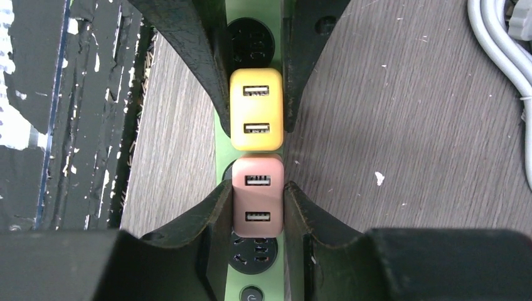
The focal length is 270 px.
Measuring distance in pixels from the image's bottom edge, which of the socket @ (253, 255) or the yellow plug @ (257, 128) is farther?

the yellow plug

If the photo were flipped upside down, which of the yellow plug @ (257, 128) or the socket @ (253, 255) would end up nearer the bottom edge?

the yellow plug

